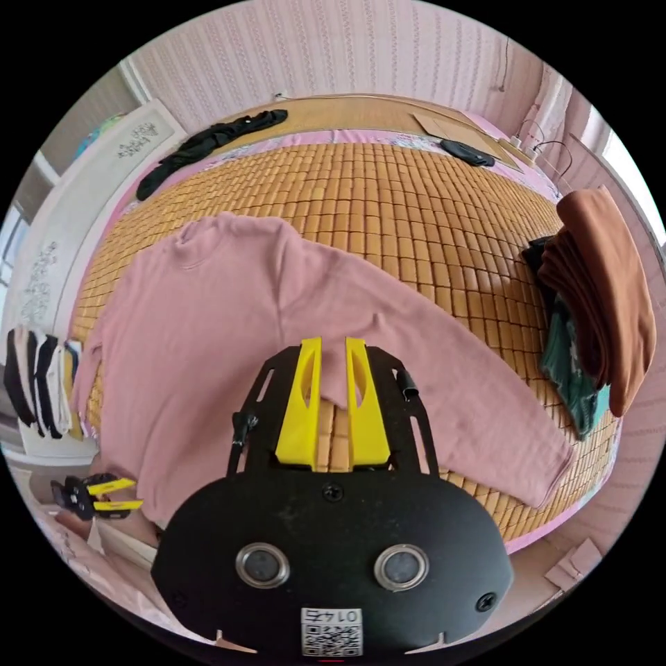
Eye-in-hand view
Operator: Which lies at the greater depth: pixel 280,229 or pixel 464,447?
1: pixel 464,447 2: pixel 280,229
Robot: 2
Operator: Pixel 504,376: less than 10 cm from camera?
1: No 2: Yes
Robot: 1
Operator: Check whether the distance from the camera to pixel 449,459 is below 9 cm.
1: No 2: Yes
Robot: 1
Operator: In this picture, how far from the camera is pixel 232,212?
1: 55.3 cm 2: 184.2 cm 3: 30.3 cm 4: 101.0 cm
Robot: 3
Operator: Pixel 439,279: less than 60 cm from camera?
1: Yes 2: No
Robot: 1
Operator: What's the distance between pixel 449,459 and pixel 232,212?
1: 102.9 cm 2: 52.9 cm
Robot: 2
